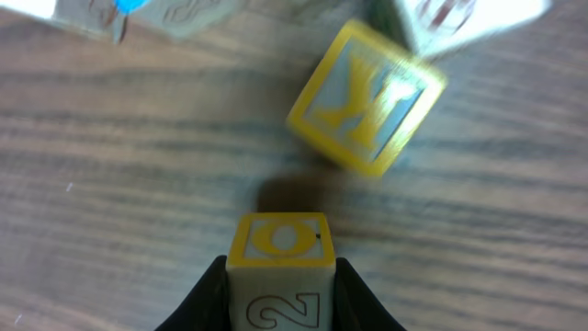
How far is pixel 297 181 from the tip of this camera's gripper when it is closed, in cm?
3.3

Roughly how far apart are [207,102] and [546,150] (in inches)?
4.73

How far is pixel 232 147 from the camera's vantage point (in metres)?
0.113

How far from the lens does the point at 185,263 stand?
0.401 ft

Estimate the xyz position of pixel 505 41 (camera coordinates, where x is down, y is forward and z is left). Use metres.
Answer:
(-0.040, 0.097, -0.071)

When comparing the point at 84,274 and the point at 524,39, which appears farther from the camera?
the point at 84,274

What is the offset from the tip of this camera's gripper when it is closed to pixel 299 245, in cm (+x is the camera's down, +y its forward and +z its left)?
(-1.1, -0.8, -0.2)

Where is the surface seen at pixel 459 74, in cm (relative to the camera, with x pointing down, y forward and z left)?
(-3.1, 10.0, -5.7)

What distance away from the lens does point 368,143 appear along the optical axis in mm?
77

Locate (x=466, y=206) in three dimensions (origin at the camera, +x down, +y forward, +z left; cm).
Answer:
(1.5, 10.6, -6.2)

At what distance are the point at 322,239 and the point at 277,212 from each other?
2.1 centimetres

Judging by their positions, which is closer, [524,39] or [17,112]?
[524,39]

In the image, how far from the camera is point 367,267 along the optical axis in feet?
0.371

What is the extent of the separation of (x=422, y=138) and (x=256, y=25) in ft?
0.233

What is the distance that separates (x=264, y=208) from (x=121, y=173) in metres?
0.060

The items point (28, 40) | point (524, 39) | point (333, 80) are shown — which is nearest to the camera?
point (333, 80)

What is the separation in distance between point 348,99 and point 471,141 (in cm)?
5.5

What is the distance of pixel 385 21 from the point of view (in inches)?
3.97

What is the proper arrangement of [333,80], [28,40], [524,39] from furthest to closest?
[28,40]
[524,39]
[333,80]

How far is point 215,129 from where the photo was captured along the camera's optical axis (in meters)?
0.113

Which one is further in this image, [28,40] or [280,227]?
[28,40]

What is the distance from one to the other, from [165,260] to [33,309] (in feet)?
0.234

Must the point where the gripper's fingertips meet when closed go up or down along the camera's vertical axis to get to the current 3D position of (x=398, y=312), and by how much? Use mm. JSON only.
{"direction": "down", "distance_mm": 22}

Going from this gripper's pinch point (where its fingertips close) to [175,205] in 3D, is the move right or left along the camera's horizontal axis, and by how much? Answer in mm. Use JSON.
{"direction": "left", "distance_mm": 46}

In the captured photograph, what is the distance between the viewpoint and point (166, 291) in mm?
125

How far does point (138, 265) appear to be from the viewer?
12.5 centimetres

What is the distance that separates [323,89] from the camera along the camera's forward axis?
0.251ft
